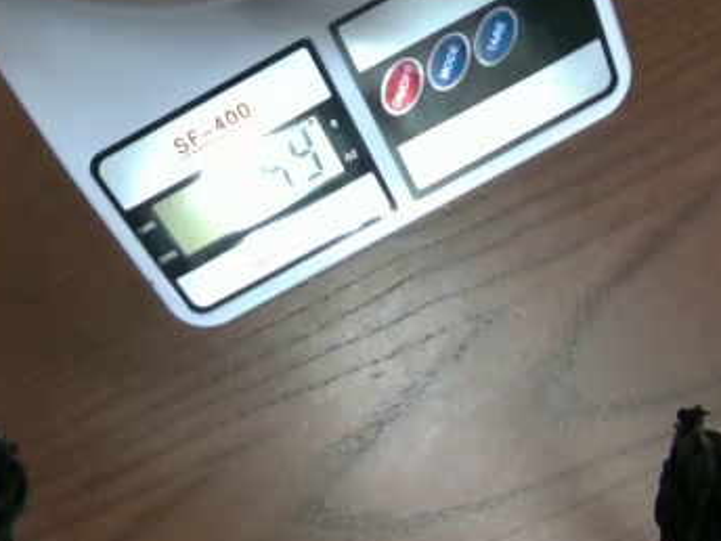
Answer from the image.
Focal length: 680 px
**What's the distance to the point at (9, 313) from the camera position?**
around 8.3 inches

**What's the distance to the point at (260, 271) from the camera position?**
around 7.8 inches

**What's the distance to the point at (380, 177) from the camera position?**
around 7.6 inches

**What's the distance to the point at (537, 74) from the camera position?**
around 7.4 inches

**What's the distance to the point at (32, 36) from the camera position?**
around 6.4 inches

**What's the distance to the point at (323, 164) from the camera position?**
around 7.4 inches

